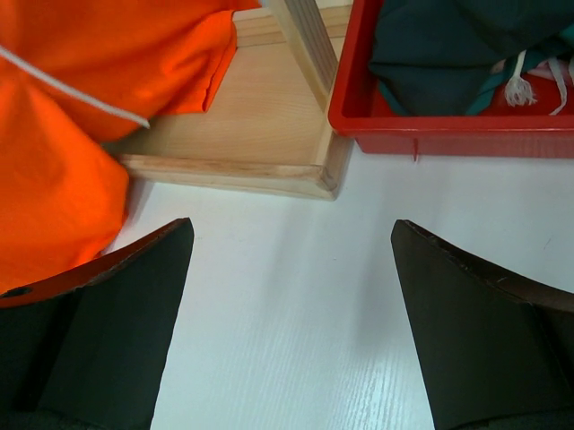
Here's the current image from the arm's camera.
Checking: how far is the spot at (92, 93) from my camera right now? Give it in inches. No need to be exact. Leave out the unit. 17
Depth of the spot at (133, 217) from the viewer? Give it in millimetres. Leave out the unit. 489
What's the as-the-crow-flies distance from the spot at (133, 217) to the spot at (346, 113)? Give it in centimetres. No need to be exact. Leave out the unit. 34
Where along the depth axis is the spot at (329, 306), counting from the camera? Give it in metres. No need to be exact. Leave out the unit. 0.34
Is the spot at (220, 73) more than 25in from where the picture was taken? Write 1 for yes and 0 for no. 0
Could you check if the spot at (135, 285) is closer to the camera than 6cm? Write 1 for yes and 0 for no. 0
